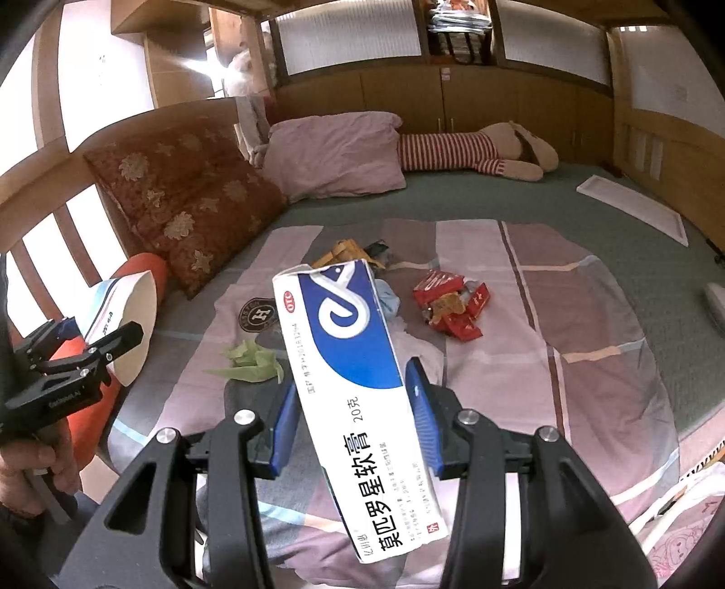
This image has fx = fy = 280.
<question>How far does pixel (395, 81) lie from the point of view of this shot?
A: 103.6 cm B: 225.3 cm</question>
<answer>A</answer>
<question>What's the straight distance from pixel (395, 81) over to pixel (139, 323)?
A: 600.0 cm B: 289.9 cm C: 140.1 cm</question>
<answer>C</answer>
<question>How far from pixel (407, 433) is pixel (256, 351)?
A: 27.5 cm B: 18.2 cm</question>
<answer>A</answer>
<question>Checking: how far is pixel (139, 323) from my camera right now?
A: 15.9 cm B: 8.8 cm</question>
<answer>A</answer>
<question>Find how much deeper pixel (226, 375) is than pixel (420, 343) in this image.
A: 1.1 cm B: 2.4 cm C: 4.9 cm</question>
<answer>C</answer>
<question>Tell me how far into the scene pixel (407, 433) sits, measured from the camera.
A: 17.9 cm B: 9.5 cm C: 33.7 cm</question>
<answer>B</answer>
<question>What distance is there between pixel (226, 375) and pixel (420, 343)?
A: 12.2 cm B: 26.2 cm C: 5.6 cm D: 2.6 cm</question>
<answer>B</answer>
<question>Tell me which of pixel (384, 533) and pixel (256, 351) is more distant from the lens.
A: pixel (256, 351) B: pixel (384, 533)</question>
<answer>A</answer>
